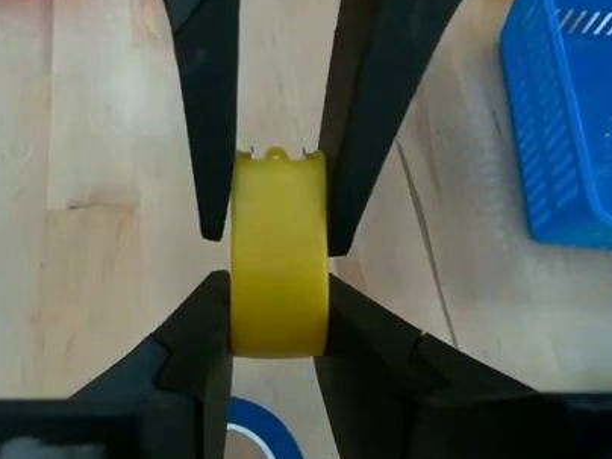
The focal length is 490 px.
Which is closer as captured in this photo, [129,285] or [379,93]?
[379,93]

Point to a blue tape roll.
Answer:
(252, 452)

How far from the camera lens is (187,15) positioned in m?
0.078

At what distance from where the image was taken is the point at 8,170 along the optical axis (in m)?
0.221

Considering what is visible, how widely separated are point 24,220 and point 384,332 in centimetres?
19.7

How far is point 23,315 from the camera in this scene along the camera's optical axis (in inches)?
7.82

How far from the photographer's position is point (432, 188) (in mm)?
253

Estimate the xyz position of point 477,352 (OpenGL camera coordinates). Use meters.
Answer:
(0.073, -0.053, -0.227)

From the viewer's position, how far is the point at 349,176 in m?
0.091

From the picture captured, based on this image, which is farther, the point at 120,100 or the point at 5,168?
the point at 120,100

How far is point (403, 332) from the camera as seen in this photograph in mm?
79

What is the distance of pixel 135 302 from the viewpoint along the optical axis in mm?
209

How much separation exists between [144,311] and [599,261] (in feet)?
0.693

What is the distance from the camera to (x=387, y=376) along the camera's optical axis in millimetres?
68

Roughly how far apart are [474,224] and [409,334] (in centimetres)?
18.4

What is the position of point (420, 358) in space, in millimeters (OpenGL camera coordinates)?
(15, -17, -70)

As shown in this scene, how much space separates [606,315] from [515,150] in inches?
3.45

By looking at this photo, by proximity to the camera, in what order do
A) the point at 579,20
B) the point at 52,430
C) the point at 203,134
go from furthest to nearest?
the point at 579,20 → the point at 203,134 → the point at 52,430
